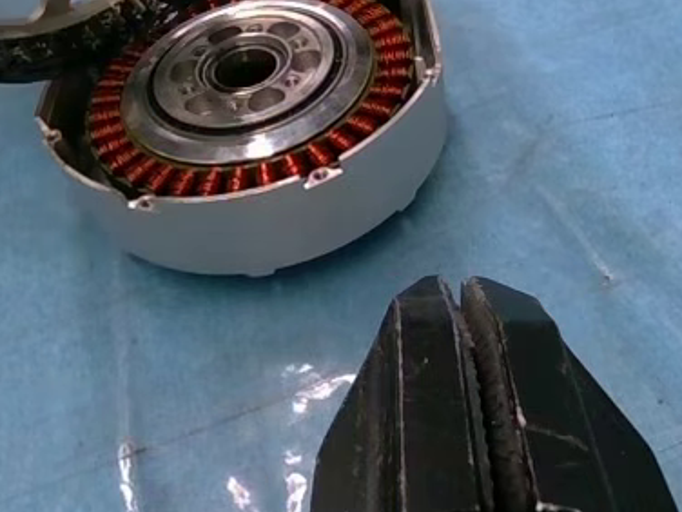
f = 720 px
How far is the point at <149, 365> from the point at <71, 88>? In centimetres, please. Just the number.
Answer: 6.9
How far does the camera sit from the point at <318, 384>? In centimetres, please. Just the number.
Answer: 15.5
Need depth of the point at <6, 400> from the camera. In centimetres, please. Just the number.
Answer: 16.9
Give me the range from the camera to the point at <71, 88>. In centimetres, please. Just the number.
Answer: 17.4
Give the 3D distance separating the point at <623, 198> and the point at <456, 133>. In centimetres, please. Just the number.
Answer: 4.7
